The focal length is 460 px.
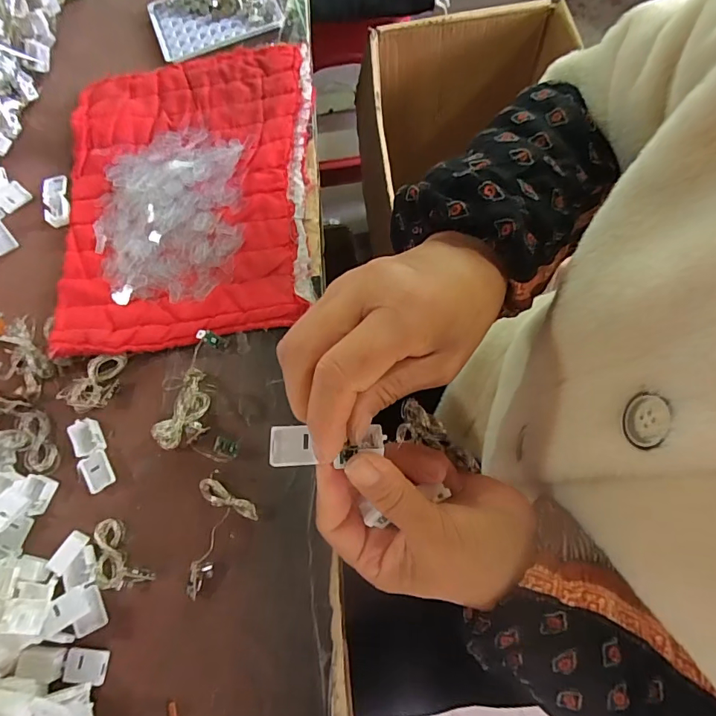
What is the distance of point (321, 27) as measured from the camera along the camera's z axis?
826mm

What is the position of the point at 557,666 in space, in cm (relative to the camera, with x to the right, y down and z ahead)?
(9.4, 14.5, 21.7)

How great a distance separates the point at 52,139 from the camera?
465 mm

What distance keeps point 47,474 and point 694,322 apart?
0.419m

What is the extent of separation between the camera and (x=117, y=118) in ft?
1.445

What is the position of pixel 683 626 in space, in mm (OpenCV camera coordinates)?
(136, 112, 192)

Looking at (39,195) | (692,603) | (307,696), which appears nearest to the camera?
(692,603)

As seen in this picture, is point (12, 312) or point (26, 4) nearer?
point (12, 312)

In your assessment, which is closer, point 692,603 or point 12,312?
point 692,603

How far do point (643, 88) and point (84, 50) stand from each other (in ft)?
1.768

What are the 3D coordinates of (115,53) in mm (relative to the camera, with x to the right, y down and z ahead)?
(-258, -323, 490)

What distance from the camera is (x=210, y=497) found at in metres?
0.333

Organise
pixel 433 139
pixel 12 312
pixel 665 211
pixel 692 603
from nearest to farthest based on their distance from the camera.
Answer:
pixel 692 603 → pixel 665 211 → pixel 12 312 → pixel 433 139

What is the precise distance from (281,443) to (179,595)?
0.170 m

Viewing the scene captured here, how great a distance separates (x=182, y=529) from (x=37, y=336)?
0.205 metres

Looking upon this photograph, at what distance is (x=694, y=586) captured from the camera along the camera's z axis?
0.185 meters

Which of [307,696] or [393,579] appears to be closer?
[393,579]

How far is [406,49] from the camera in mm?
810

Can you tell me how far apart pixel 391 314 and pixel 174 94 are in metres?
0.415

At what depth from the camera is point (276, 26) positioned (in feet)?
1.587

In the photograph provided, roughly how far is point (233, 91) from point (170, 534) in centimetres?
40.8

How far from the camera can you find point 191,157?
42.1 centimetres

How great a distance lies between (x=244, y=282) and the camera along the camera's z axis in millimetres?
384
